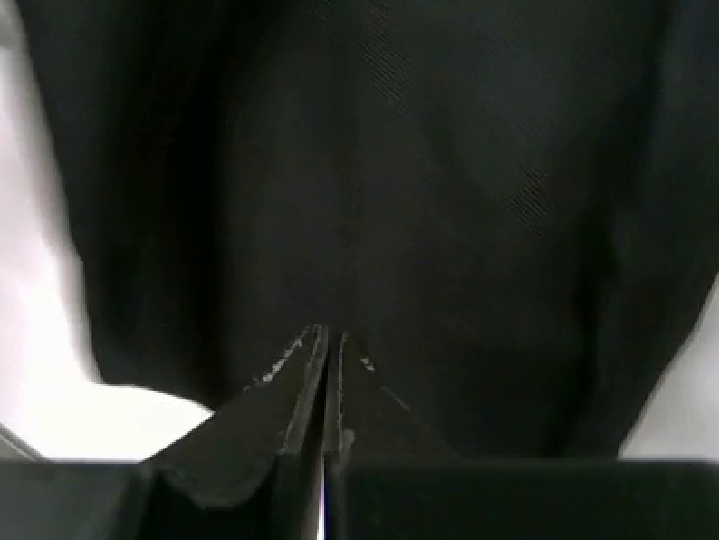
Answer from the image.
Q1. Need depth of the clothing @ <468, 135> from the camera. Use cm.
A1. ~21.0 cm

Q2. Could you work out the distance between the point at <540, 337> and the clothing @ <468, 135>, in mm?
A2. ~66 mm

